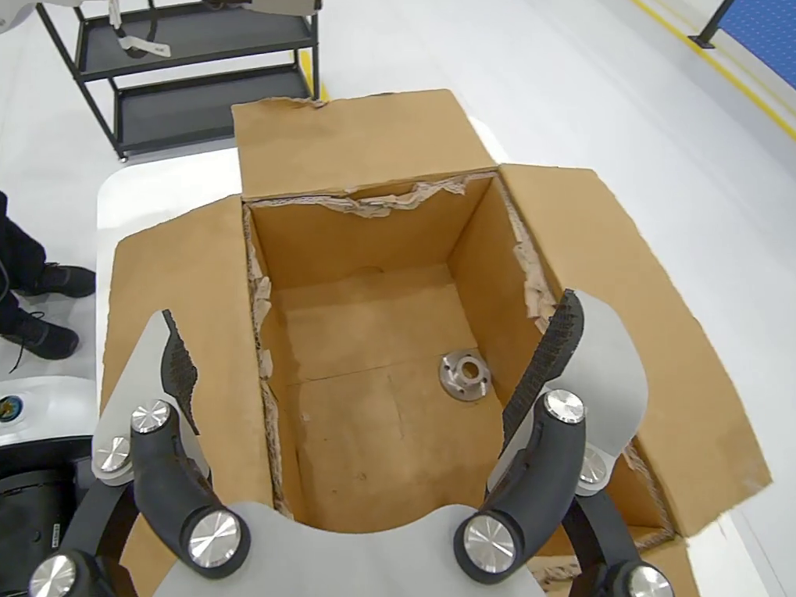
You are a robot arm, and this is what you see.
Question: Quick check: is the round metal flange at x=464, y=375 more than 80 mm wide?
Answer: No

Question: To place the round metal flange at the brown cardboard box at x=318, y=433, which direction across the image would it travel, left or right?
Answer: left

